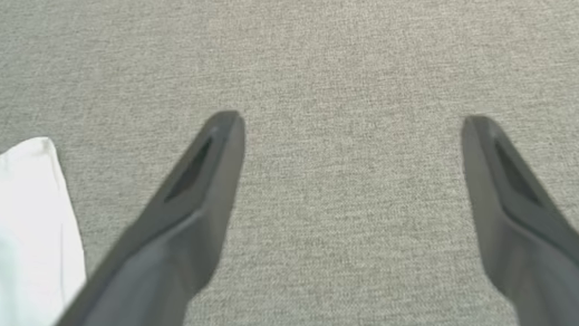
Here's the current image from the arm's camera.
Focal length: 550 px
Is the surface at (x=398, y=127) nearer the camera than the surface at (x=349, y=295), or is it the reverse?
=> The closer one is the surface at (x=349, y=295).
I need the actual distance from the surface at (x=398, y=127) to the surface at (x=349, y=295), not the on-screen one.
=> Estimated: 7.5 cm.
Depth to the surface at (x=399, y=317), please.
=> I'd say 18.9 cm.
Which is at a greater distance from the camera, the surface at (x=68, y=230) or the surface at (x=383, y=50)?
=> the surface at (x=383, y=50)
